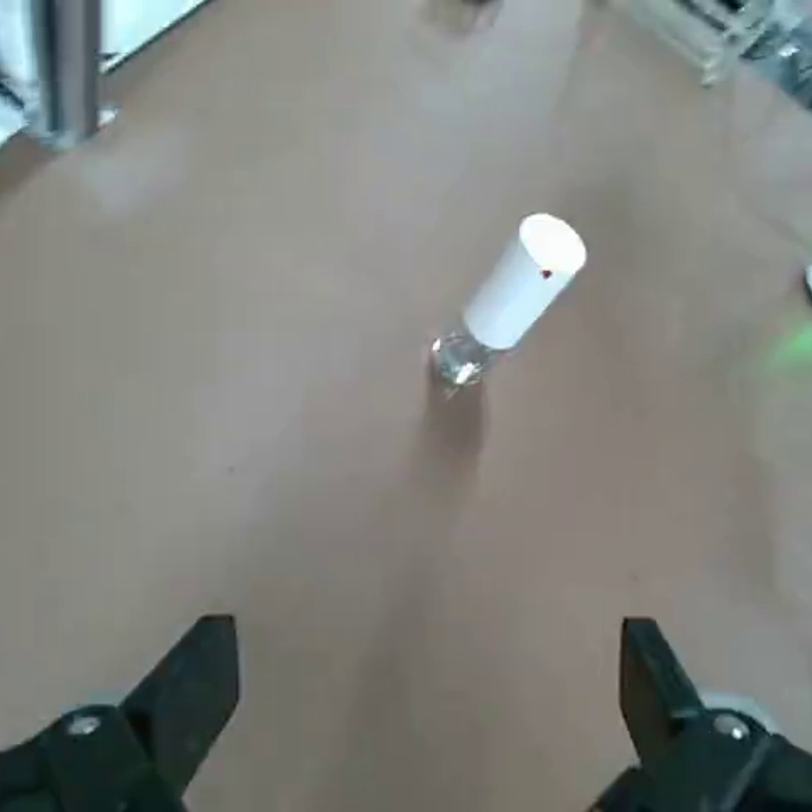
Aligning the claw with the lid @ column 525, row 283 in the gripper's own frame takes 0.046 m right and 0.108 m up.
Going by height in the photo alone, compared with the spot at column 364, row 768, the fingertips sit higher.
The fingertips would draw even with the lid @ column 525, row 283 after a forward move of 0.386 m.
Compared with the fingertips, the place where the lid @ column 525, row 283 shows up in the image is higher.
